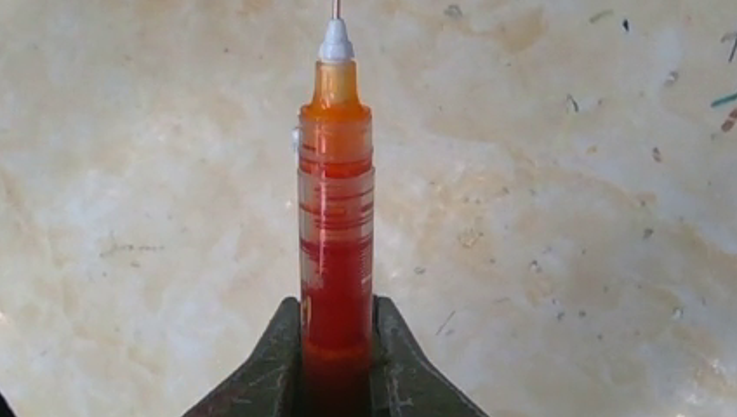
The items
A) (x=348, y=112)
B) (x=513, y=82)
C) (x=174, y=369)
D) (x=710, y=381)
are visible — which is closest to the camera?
(x=348, y=112)

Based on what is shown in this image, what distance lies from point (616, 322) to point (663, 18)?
111 mm

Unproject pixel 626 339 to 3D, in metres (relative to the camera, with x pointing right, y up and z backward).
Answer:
(0.093, -0.047, -0.270)

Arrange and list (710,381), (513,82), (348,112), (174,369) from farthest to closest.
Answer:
(174,369) > (513,82) > (710,381) > (348,112)

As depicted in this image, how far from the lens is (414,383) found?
0.099 metres

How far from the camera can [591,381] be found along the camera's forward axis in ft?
0.893

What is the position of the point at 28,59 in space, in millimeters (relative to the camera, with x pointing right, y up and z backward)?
(-159, 70, -350)

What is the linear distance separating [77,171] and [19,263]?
52 mm

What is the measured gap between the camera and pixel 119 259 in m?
0.330

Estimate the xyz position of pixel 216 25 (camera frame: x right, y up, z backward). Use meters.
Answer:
(-0.065, 0.079, -0.323)

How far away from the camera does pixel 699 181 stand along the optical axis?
10.45 inches

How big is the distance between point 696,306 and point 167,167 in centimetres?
21.8

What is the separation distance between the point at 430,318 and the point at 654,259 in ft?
0.278

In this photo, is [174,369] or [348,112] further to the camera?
[174,369]

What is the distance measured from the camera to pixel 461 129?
0.290 m

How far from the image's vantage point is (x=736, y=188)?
0.860 ft

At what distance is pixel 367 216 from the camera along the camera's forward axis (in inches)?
3.88

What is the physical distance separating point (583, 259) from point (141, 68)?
204 mm

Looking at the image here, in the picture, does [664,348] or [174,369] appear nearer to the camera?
[664,348]

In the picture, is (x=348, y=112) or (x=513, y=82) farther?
(x=513, y=82)

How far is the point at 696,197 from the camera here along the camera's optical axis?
26.5cm

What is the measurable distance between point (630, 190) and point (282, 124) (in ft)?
0.456

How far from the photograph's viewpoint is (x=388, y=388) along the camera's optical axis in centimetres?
9.7
